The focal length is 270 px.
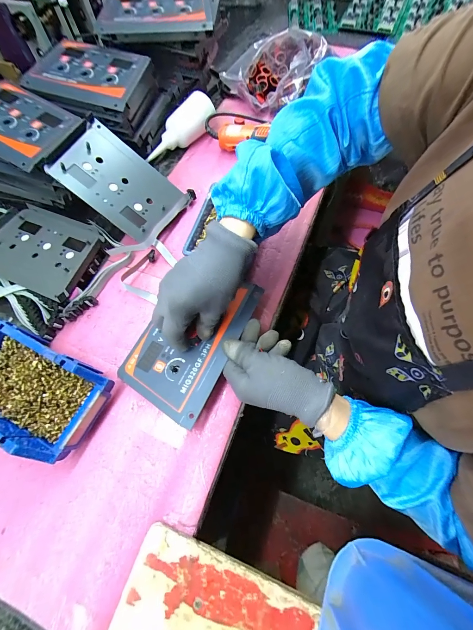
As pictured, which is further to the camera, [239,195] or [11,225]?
[11,225]

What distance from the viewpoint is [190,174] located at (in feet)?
1.675

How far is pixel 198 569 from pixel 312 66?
2.672ft

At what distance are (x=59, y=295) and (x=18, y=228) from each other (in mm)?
167

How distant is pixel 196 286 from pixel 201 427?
17.8 centimetres

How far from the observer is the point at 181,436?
319 mm

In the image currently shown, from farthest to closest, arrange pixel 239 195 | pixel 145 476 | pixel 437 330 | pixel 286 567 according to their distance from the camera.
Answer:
pixel 286 567 > pixel 145 476 > pixel 239 195 > pixel 437 330

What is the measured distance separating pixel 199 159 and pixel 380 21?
2.291 ft

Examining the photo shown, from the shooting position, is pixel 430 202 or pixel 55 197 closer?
pixel 430 202

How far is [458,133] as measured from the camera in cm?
22.3

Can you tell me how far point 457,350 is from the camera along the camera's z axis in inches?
7.68

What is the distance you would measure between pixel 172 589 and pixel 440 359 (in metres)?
0.324

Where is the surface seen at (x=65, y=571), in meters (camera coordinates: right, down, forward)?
(-0.173, 0.259, 0.269)

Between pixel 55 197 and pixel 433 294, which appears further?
pixel 55 197

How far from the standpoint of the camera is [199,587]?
0.257 metres

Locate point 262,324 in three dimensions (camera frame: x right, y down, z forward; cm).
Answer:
(3.8, 1.4, 38.2)

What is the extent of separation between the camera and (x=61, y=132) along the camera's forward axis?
402mm

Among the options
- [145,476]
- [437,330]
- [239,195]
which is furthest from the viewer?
[145,476]

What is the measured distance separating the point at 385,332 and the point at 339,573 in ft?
0.763

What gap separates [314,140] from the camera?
284mm

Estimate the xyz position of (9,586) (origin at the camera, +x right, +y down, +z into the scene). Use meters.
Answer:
(-0.229, 0.275, 0.269)

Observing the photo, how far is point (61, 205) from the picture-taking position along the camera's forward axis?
1.447 ft

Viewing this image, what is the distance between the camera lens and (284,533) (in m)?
0.695
